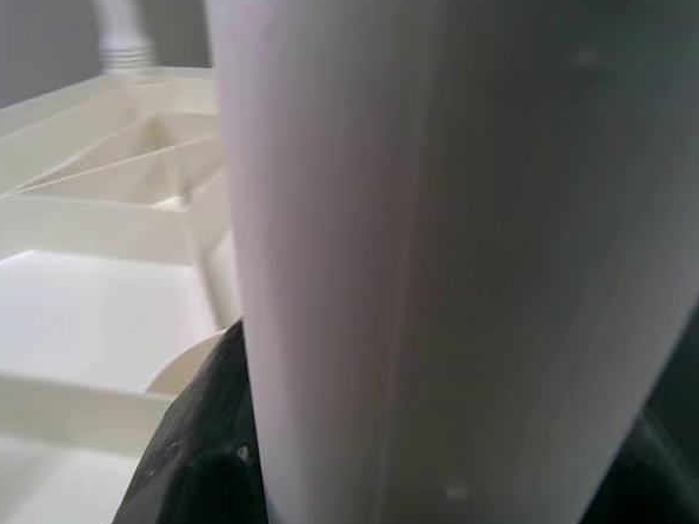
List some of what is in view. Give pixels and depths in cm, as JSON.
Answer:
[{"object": "leg", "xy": [461, 256], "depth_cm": 5.0}]

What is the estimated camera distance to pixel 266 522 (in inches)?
2.44

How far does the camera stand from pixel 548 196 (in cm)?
4.7

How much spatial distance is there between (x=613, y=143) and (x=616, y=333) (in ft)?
0.072

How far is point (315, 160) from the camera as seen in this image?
0.050 metres

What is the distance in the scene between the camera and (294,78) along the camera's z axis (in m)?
0.048

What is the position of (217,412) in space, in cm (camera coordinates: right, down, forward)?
(-1.7, 1.9, 6.0)

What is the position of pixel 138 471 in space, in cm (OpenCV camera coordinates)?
(-2.6, 2.6, 5.9)

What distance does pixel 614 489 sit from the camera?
63 millimetres

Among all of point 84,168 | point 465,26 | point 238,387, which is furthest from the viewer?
point 84,168

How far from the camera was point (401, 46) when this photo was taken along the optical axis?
4.4 centimetres

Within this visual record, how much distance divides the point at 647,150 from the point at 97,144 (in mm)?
338

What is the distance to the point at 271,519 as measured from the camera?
0.062 m

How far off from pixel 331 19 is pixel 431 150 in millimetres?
15

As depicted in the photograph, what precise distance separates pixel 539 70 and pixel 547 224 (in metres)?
0.015

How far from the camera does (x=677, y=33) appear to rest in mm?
43

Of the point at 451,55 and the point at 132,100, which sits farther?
the point at 132,100

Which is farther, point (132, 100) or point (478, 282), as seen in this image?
point (132, 100)
